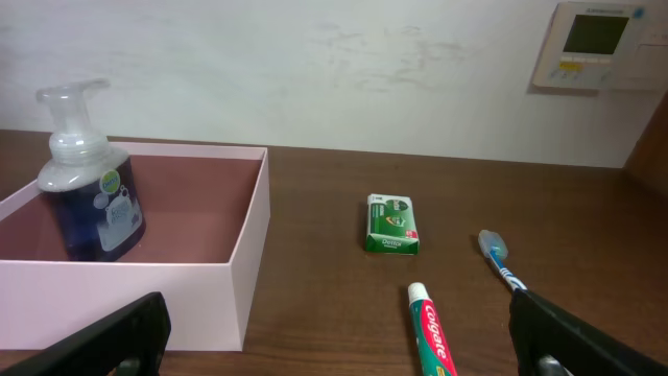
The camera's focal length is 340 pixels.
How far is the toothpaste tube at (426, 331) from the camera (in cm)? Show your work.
Physical size ≈ 2.1 cm
Opposite edges: (415, 335), (440, 327)
Size in the image = √((440 − 415)² + (335 − 327)²) = 26 px
Distance = focal length × physical size ÷ size in the image = 340 × 2.1 ÷ 26 = 27.5 cm
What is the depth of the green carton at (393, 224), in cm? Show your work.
Physical size ≈ 5.3 cm
Opposite edges: (367, 223), (414, 225)
Size in the image = √((414 − 367)² + (225 − 223)²) = 47 px
Distance = focal length × physical size ÷ size in the image = 340 × 5.3 ÷ 47 = 38.3 cm
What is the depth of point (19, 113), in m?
0.605
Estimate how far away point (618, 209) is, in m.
0.500
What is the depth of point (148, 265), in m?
0.208
